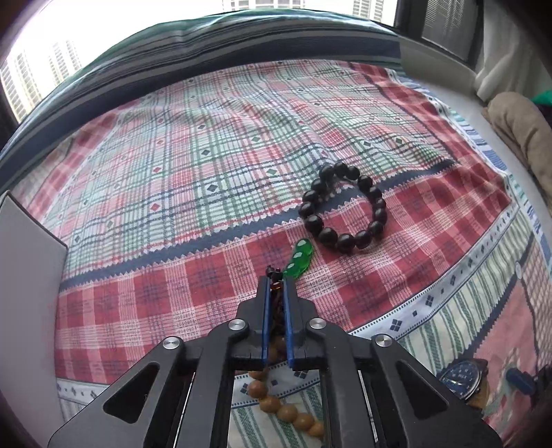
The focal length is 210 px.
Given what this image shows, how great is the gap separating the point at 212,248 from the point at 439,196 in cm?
21.0

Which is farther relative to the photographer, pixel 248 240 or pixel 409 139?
pixel 409 139

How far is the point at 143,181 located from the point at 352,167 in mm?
194

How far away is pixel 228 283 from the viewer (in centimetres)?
13.1

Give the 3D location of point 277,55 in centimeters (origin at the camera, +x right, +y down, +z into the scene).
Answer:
(0.6, -32.9, 30.6)

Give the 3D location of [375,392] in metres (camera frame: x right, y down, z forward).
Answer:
(0.035, 0.056, 0.051)

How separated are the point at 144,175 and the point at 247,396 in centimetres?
21.0

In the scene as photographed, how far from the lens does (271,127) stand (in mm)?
209

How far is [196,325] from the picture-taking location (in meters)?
0.12

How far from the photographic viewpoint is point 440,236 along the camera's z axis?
0.14 meters

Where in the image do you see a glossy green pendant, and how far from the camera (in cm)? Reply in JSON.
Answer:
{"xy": [299, 257], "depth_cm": 13.6}

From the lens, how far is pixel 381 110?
24.3cm

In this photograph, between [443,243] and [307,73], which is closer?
[443,243]

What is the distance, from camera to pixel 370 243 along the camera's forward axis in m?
0.14

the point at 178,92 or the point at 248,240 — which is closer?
the point at 248,240

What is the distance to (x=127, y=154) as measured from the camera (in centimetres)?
20.4

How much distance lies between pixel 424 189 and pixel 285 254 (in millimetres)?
148

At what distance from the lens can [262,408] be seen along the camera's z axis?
83 millimetres
